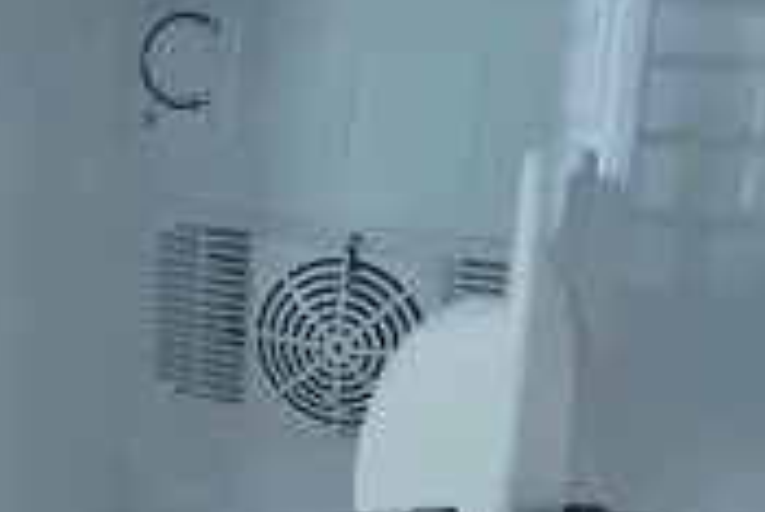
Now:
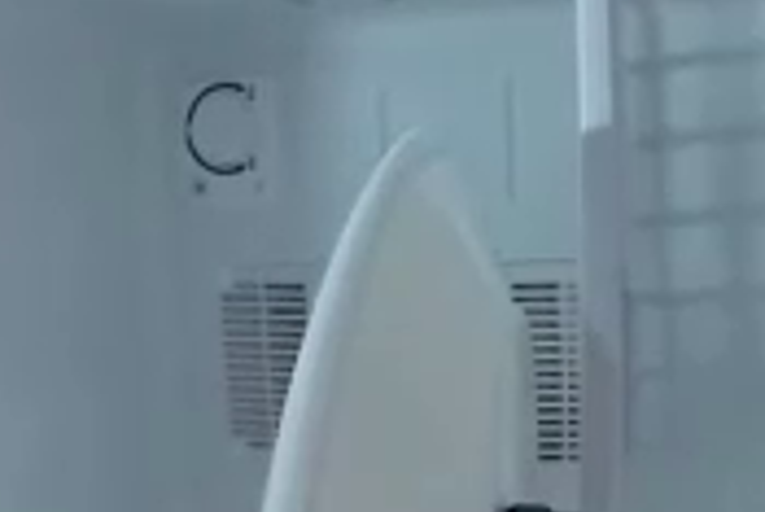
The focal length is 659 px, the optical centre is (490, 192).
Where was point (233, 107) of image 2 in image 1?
[196, 38]
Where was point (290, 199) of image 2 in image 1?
[246, 142]
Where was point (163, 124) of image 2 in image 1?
[120, 49]
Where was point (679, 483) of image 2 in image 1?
[602, 474]
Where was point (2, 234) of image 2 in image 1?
out of view
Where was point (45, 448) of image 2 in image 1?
out of view
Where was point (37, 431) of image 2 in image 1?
out of view
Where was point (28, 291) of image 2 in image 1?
out of view
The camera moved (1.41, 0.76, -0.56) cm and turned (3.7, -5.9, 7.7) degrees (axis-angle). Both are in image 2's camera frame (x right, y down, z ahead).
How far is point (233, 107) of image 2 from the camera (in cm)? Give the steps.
In image 1: (196, 38)
Lens distortion: too large to triangulate
Depth by eye ≈ 31.3 cm
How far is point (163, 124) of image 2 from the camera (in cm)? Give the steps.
In image 1: (120, 49)
Lens distortion: too large to triangulate
Depth by eye ≈ 31.5 cm
